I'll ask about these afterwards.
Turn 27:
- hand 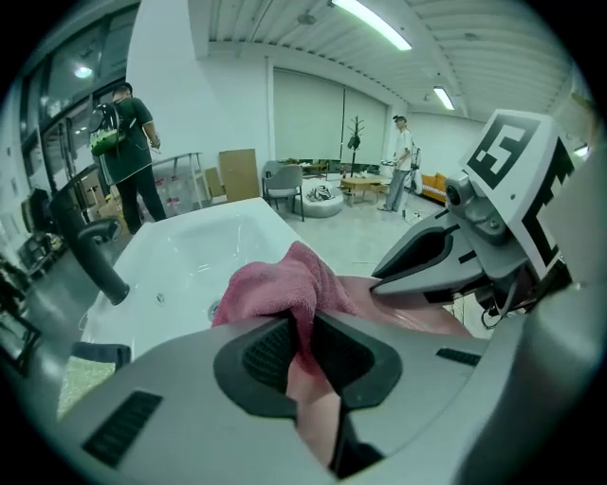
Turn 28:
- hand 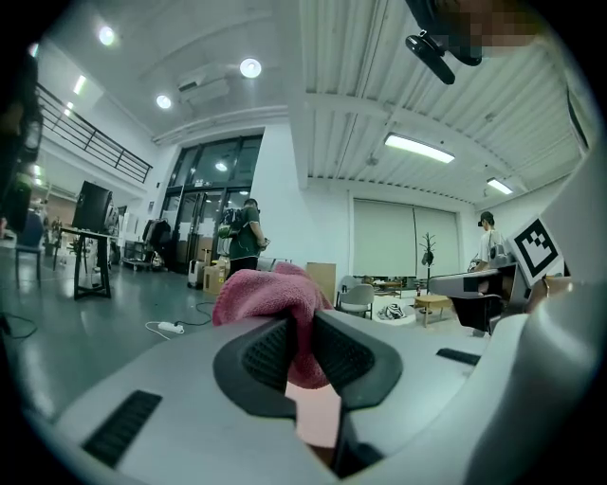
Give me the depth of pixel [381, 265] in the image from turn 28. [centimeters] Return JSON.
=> {"answer_cm": 310}
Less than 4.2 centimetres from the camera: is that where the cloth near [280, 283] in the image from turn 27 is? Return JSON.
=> {"answer": false}
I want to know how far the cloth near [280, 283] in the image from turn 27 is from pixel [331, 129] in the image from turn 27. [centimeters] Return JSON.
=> {"answer_cm": 384}
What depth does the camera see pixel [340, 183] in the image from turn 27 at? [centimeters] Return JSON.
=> {"answer_cm": 298}
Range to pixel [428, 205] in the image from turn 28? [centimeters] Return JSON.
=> {"answer_cm": 322}
